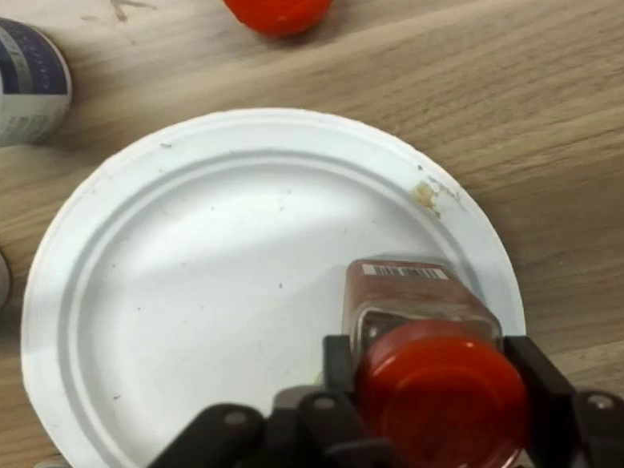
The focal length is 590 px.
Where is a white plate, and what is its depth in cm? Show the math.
Position in the image: (207, 237)
Endpoints: (22, 362), (458, 184)
Size in the image = √((458 - 22)² + (362 - 184)²) = 471 px
True size ≈ 20.0 cm
Distance from the camera = focal length × true size / size in the image = 590 × 20.0 / 471 = 25.1 cm
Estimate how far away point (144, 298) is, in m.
0.266
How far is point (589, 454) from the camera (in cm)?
10.1
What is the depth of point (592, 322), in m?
0.270
